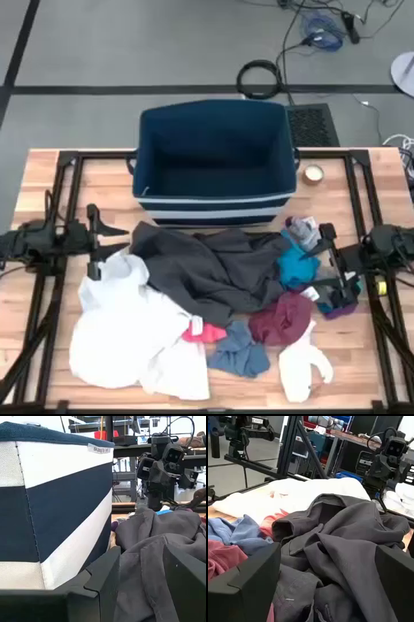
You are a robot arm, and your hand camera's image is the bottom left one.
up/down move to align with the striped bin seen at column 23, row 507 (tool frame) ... up: 19 millimeters
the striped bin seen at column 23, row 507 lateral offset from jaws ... left: 86 millimeters
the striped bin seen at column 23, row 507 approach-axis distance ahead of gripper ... 32 millimeters
